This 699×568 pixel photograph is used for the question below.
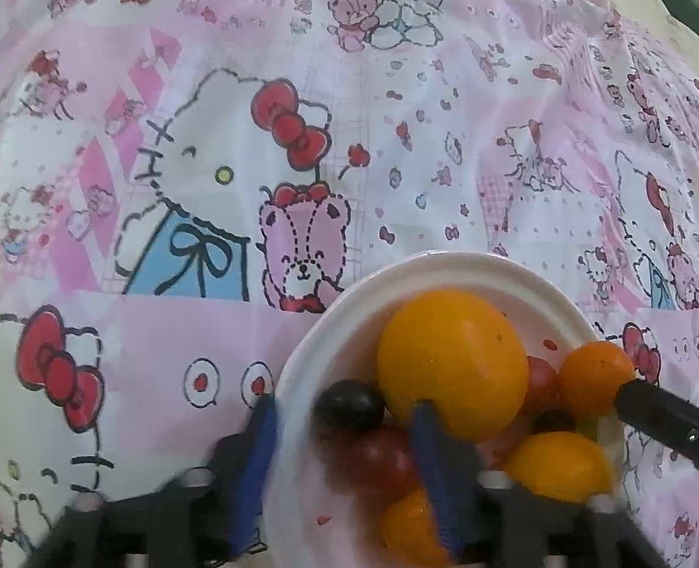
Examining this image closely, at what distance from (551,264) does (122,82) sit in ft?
0.879

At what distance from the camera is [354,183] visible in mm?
178

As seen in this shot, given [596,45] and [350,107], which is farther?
[596,45]

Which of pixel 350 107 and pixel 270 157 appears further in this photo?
pixel 350 107

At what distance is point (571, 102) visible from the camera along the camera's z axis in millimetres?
265

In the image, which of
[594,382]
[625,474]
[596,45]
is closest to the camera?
[594,382]

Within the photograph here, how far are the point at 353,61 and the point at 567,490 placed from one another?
0.257 meters

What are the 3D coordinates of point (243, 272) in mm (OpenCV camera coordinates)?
(-43, -5, 151)

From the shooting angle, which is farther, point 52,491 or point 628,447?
point 628,447

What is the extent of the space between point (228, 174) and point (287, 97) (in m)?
0.061

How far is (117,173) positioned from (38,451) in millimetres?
123

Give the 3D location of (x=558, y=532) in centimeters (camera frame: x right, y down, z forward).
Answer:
(4.5, 5.2, 5.8)

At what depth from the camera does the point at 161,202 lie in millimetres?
148

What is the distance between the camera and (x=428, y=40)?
0.218 m

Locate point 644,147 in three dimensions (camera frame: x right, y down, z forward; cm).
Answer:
(28.7, -14.0, 26.8)

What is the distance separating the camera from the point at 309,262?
0.537ft

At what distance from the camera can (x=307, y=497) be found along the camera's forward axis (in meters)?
0.132

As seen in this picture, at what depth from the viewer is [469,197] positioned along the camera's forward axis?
199 mm

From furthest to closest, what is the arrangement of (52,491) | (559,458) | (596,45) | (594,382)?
(596,45), (594,382), (559,458), (52,491)

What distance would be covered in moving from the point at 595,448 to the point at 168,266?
199 millimetres

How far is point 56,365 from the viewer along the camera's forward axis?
0.356ft

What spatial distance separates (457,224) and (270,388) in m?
0.125

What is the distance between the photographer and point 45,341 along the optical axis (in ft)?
0.353
